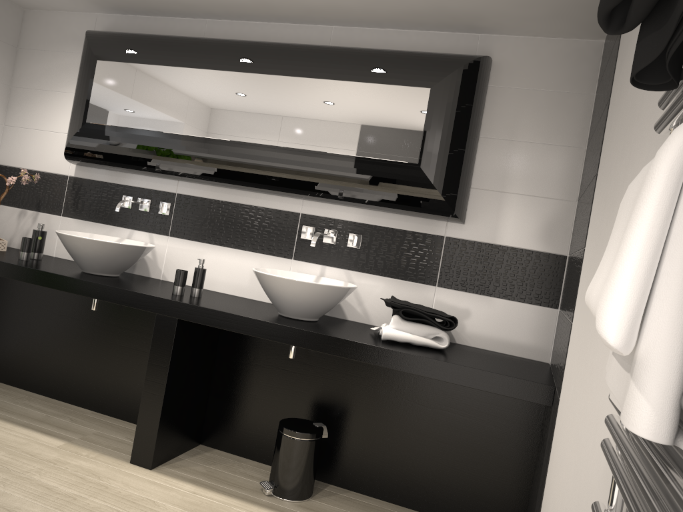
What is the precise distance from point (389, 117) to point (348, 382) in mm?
1412

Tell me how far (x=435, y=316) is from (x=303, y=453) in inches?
36.1

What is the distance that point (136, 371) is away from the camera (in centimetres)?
353

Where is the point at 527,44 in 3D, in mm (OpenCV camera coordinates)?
(994, -1025, 3151)

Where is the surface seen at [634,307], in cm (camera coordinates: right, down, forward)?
(25, 6, 50)

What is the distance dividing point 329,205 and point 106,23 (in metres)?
2.05

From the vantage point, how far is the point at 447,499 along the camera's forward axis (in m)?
2.95

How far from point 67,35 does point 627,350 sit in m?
4.43

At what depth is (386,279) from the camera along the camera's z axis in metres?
3.30

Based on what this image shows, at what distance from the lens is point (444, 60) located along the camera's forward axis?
306cm

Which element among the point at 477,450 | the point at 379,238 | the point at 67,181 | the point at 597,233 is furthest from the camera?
the point at 67,181

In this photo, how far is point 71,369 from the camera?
3673 millimetres

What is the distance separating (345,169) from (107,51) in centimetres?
175

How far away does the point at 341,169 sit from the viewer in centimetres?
316

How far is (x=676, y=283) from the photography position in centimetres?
49

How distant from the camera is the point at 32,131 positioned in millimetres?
4123

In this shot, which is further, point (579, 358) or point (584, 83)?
point (584, 83)

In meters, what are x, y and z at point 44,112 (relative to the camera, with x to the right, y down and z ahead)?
(-2.06, -0.86, 4.10)

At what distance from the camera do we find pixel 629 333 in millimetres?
506

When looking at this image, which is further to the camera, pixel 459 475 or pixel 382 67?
pixel 382 67

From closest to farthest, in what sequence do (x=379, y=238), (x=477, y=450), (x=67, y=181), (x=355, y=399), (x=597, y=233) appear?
(x=597, y=233) → (x=477, y=450) → (x=355, y=399) → (x=379, y=238) → (x=67, y=181)

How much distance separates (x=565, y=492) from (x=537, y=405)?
1.36 metres

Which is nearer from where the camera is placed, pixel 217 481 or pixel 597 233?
pixel 597 233
